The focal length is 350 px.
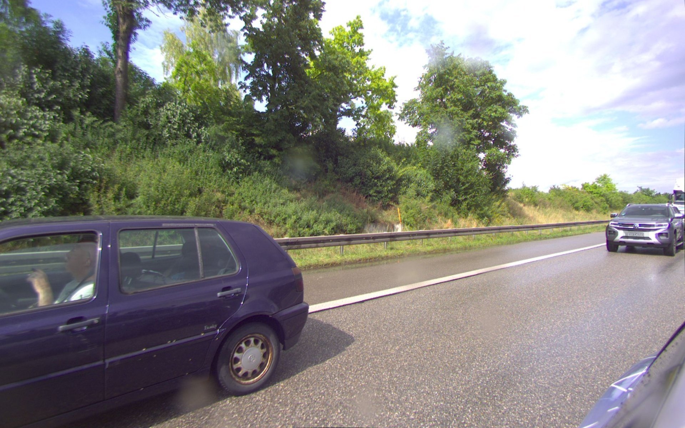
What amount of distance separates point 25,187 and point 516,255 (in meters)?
13.8

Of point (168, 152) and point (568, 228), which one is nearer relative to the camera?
point (168, 152)

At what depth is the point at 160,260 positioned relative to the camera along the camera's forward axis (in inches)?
148

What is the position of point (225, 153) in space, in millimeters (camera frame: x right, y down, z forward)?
(-4340, -2108, 13652)

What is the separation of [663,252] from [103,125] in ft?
66.3

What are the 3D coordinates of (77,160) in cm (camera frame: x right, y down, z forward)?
(-753, -136, 1023)

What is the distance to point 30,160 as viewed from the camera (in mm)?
8866

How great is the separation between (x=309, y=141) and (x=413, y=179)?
6.85 metres

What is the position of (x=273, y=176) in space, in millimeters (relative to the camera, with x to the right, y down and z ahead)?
(-2679, -1352, 14822)

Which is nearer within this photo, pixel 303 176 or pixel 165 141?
pixel 165 141

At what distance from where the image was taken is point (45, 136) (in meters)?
9.96

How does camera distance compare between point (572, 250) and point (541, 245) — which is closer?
point (572, 250)

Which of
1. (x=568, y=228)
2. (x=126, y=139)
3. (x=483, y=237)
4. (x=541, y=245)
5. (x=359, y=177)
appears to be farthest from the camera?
(x=568, y=228)

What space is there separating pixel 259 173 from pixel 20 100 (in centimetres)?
732

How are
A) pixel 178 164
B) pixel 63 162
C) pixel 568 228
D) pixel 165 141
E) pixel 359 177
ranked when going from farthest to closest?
pixel 568 228 > pixel 359 177 > pixel 165 141 > pixel 178 164 > pixel 63 162

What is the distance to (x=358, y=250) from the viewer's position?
12396mm

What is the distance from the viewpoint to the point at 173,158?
1273 centimetres

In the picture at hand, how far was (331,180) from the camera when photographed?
55.1 ft

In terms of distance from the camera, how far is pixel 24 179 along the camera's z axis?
8.46 metres

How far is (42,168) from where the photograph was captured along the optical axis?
29.2ft

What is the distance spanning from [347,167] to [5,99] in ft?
45.6

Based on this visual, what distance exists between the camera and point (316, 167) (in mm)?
17214

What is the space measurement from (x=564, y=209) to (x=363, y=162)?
4111cm
